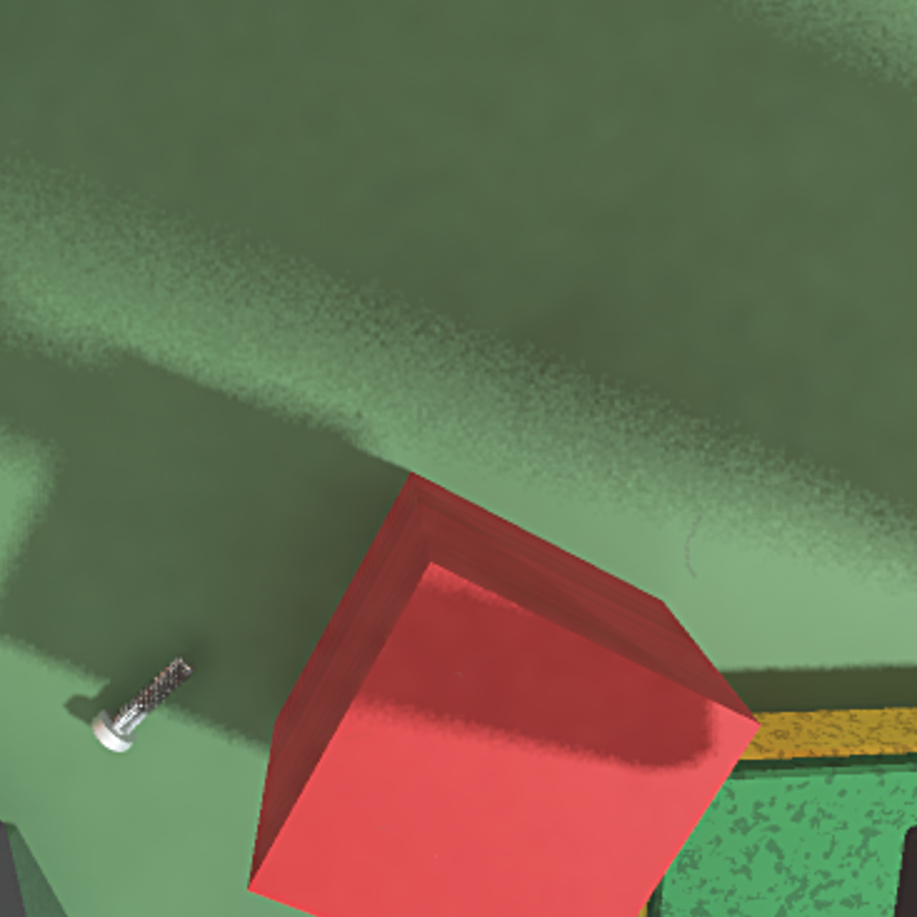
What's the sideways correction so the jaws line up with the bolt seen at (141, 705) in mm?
58mm to the left.

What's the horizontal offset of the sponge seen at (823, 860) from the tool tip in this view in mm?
59mm to the right.

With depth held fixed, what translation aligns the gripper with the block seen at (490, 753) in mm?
3mm to the right / 6mm up.

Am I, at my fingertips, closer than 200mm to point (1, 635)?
Yes.

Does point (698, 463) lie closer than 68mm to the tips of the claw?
No.

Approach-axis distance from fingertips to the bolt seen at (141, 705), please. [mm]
53mm.

